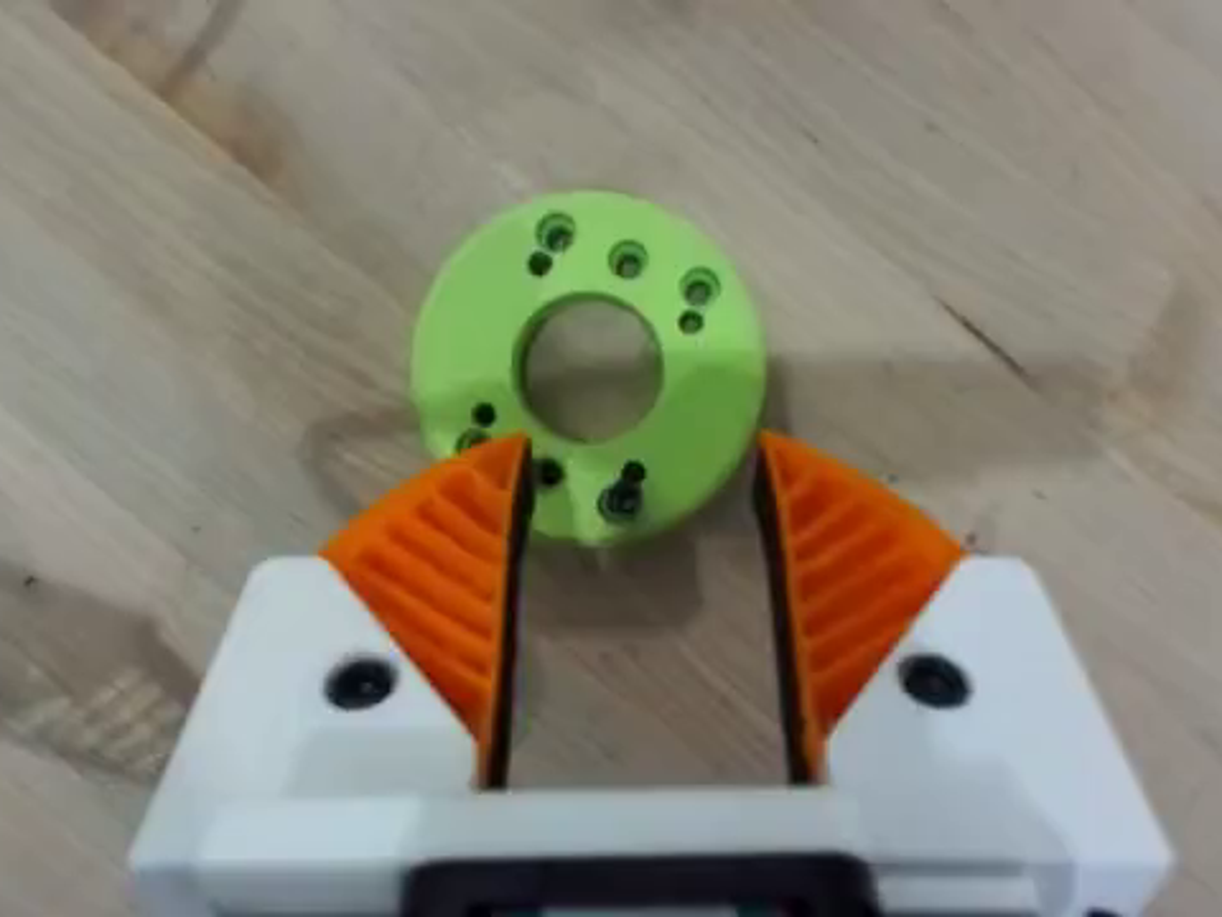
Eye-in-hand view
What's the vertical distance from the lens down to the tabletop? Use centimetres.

25.2 cm.

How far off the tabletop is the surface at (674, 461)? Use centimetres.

2.0 cm.

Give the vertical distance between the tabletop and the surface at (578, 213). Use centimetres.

2.0 cm.

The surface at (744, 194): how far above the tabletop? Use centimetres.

0.0 cm.

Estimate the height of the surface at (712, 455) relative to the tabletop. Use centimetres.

1.9 cm.

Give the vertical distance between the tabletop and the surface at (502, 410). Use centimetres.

2.0 cm.

